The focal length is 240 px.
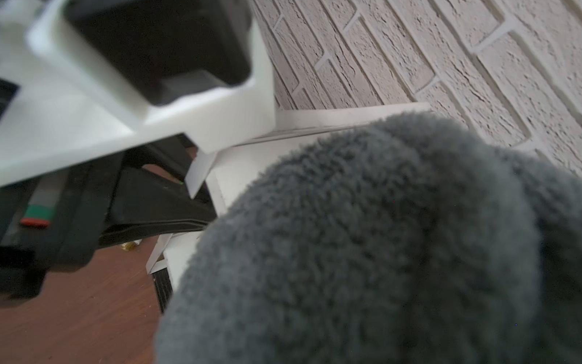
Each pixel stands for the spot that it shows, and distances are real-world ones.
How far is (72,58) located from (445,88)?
427 mm

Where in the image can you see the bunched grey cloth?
[380, 253]

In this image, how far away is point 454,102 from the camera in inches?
13.85

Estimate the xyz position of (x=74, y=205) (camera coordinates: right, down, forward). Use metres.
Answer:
(-0.082, 0.008, 0.099)

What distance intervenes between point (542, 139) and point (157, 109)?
0.441 m

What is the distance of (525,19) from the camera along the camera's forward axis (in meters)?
0.268

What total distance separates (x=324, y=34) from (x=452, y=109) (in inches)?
10.05

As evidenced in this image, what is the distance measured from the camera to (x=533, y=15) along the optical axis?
26.3 cm

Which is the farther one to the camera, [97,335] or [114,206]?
[97,335]

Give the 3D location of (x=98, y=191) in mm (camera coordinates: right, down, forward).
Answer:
(-78, 3, 105)

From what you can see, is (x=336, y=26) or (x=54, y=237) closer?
(x=54, y=237)

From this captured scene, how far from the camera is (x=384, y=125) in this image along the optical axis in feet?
0.223

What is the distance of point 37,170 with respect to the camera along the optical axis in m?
0.073

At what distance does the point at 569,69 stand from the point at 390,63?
0.705 feet

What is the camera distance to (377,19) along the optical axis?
37.3cm

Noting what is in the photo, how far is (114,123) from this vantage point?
0.067 meters

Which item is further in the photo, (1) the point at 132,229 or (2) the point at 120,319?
(2) the point at 120,319

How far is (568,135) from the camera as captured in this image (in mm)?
285

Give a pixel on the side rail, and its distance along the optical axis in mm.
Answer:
[196,174], 130 mm
